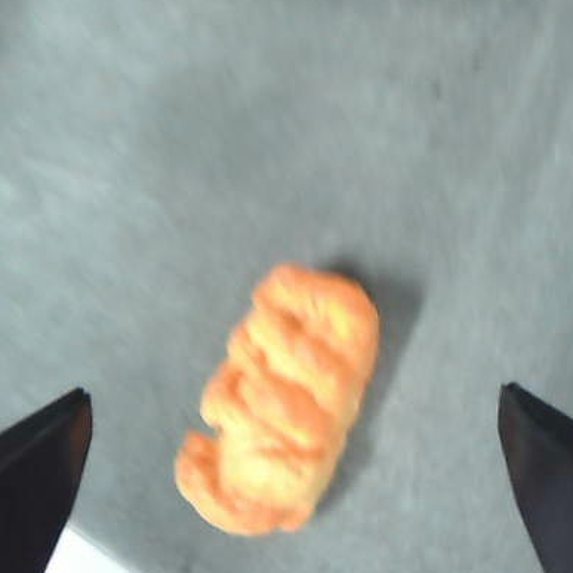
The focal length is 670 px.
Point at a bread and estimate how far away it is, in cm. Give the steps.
Position in the image: (280, 404)
Edges: (227, 530), (334, 275)
Size in pixels = √((334 - 227)² + (530 - 275)²) = 277 px
Real size ≈ 10.7 cm
Distance from the camera = focal length · real size / size in pixels = 670 · 10.7 / 277 = 25.9 cm
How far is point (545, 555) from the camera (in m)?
0.10
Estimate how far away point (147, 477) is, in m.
0.31
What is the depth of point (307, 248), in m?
0.32
